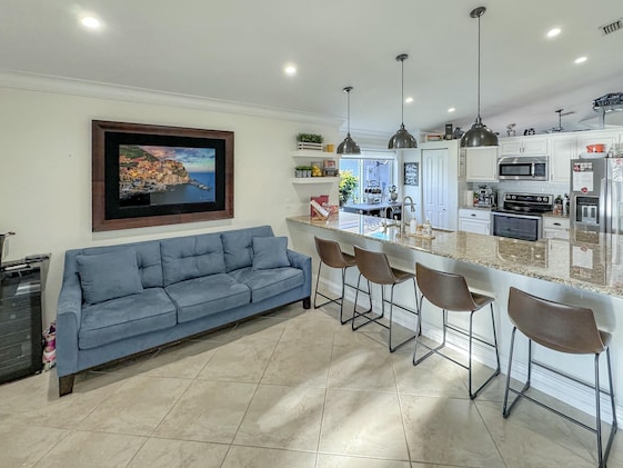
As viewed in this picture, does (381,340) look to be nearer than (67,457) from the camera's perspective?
No

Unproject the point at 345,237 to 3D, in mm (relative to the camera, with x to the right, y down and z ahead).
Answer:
(434, 38, 4183)

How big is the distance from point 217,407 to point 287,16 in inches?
115

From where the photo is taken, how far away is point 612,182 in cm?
398

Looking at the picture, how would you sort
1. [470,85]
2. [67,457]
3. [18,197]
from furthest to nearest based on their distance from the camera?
1. [470,85]
2. [18,197]
3. [67,457]

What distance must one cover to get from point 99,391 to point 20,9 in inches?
105

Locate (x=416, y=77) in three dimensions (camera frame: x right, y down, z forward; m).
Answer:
(1.26, -1.86, 3.93)

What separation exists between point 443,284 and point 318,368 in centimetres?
122

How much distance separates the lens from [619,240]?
286 cm

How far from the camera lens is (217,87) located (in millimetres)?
3658

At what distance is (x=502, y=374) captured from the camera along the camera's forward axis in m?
2.59

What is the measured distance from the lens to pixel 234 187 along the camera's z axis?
14.1ft

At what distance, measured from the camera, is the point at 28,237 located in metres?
3.15

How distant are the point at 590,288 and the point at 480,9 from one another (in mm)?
2322

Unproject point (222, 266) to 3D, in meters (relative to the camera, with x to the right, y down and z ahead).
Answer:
(-1.00, 0.36, 3.89)

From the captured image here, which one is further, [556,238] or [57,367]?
[556,238]

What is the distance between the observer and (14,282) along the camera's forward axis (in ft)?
8.85

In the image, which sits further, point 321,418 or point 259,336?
point 259,336

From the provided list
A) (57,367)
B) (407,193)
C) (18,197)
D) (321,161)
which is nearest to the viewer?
(57,367)

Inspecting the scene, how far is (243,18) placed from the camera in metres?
2.58

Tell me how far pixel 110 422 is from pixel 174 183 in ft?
7.89

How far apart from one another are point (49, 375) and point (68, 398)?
462mm

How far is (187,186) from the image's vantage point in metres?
3.93
